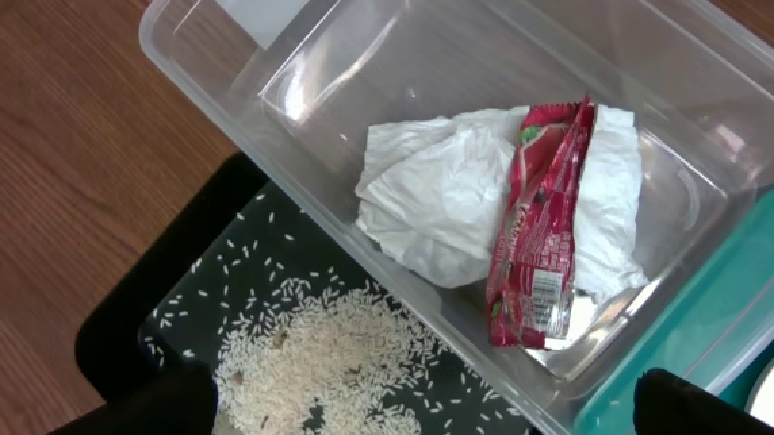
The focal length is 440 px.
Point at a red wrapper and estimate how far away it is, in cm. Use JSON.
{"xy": [529, 284], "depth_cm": 23.9}
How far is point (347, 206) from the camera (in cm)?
27.1
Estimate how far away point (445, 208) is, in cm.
23.8
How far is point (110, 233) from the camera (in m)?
0.331
